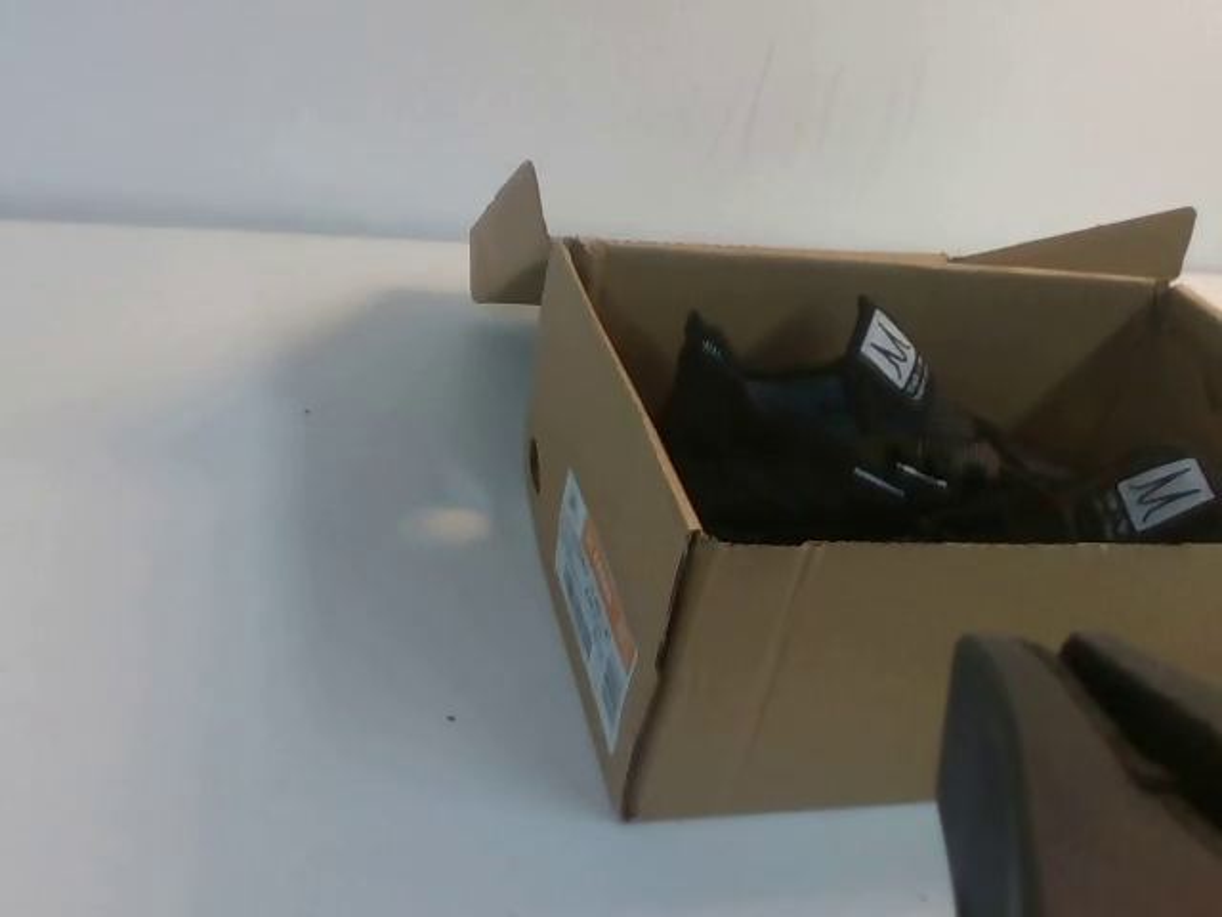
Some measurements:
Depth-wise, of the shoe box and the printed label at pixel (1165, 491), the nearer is the shoe box.
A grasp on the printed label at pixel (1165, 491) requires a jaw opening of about two centimetres.
